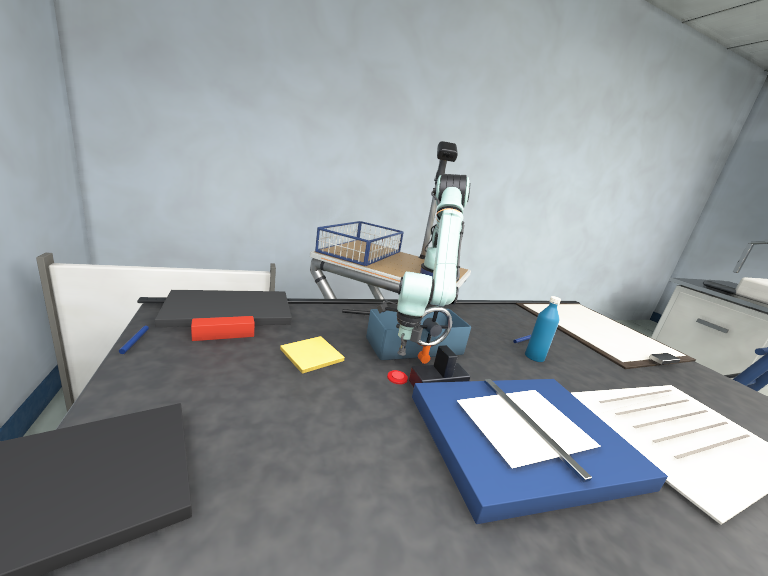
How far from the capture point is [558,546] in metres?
0.57

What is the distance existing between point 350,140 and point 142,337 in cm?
196.0

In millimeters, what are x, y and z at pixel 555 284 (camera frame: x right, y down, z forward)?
(1960, -40, 3751)

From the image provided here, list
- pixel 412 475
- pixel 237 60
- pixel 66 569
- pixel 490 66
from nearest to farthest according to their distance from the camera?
1. pixel 66 569
2. pixel 412 475
3. pixel 237 60
4. pixel 490 66

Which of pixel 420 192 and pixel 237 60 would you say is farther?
pixel 420 192

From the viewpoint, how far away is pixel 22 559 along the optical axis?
41.2 centimetres

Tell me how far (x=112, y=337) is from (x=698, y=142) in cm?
563.7

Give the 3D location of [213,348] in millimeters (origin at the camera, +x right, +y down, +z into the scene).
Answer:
(-490, 174, 942)

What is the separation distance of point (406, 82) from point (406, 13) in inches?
15.81

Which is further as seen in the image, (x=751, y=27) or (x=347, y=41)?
(x=751, y=27)

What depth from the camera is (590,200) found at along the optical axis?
11.351ft

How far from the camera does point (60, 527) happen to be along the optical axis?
450 millimetres

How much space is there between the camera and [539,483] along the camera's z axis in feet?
2.06

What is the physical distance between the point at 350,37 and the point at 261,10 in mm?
551

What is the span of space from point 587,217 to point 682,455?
130.36 inches

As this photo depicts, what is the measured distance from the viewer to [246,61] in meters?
2.02

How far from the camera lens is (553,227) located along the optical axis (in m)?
3.42

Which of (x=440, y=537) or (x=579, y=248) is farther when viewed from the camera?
(x=579, y=248)

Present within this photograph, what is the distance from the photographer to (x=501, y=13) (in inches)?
96.30

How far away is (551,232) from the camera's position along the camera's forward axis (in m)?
3.43

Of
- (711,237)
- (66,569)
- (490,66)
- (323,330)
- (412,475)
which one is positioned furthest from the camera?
(711,237)

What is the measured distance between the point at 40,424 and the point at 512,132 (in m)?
3.63

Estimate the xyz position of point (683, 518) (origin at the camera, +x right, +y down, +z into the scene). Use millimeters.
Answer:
(603, 464, 661)
